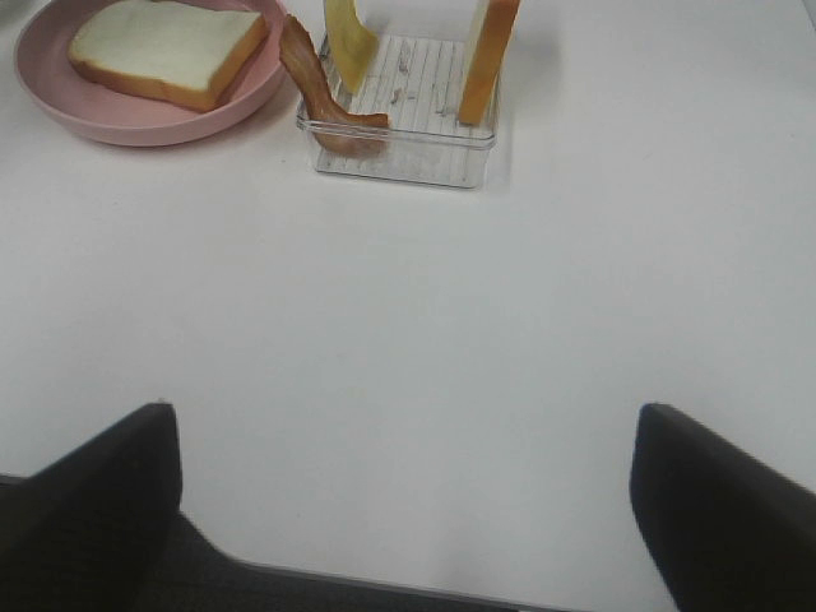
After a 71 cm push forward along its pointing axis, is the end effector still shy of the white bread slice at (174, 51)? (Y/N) N.
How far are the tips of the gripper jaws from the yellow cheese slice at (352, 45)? 43.4 cm.
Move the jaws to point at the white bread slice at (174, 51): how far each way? 16.5 cm to the left, 6.3 cm up.
